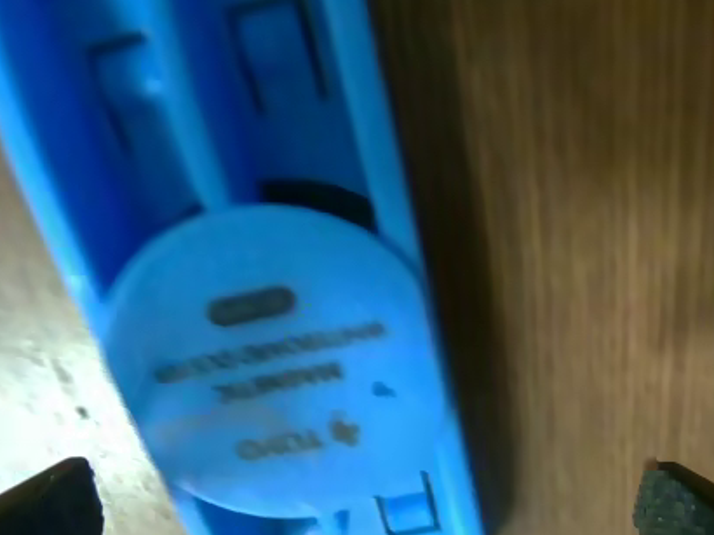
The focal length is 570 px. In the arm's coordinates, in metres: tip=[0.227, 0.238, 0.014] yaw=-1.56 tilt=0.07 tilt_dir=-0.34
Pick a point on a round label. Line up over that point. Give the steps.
Round label: at (277, 373)
Where the gripper would land: (371, 487)
Gap right in the picture ≈ -0.014 m
Gap up in the picture ≈ 0.023 m
Picture right, in the arm's axes = (cos(yaw), sin(yaw)) = (cos(-1.56), sin(-1.56)) = (0.011, -1.000)
Picture up, in the arm's axes = (-sin(yaw), cos(yaw)) = (1.000, 0.011)
Move = gap right · picture right + gap up · picture up = -0.014 · (0.011, -1.000) + 0.023 · (1.000, 0.011) = (0.023, 0.014) m
New position = tip + move = (0.227, 0.238) + (0.023, 0.014) = (0.250, 0.252) m
Distance to move = √(0.023² + 0.014²) = 0.027 m
Already lined up (within 0.02 m)? 0.027 ≥ 0.02, so no
